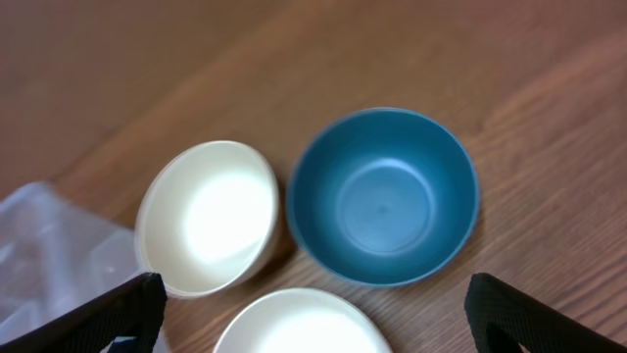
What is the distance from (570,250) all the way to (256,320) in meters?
0.288

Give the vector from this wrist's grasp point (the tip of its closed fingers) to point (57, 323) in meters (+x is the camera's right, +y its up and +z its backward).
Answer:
(-0.051, 0.005, 0.031)

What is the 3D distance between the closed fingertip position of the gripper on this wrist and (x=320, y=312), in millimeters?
234

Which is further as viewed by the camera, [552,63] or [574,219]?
[552,63]

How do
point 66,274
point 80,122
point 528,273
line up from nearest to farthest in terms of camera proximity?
point 528,273, point 66,274, point 80,122

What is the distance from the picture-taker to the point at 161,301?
9.5 cm

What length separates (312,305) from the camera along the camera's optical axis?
0.989 feet

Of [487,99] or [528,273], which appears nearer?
[528,273]

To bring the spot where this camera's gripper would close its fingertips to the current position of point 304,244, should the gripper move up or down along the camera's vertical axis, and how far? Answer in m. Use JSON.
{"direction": "down", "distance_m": 0.029}

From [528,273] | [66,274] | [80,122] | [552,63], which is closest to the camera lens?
[528,273]

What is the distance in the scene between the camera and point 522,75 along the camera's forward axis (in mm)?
349

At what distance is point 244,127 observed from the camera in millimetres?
452

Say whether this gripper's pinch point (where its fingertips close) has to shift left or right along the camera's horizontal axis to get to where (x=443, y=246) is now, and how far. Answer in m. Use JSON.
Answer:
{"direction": "right", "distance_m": 0.119}

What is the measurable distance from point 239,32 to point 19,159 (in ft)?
1.314

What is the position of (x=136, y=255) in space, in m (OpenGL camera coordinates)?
(-0.234, -0.108, -0.424)

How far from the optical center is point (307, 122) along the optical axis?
420mm

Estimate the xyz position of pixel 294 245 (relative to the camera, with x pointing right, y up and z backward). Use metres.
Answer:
(-0.018, -0.080, -0.362)

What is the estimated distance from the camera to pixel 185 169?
0.384 meters

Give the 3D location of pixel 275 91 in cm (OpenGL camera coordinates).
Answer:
(-5.0, 12.0, -45.8)

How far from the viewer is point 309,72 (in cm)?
45.1

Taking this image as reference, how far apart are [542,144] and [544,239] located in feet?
0.317

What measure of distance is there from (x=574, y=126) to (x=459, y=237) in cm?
17.7

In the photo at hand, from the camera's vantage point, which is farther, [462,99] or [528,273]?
[462,99]

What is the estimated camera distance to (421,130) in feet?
1.032

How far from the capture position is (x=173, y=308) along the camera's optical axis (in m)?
0.380

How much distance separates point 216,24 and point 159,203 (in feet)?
0.984

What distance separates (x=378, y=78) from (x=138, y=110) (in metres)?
0.398
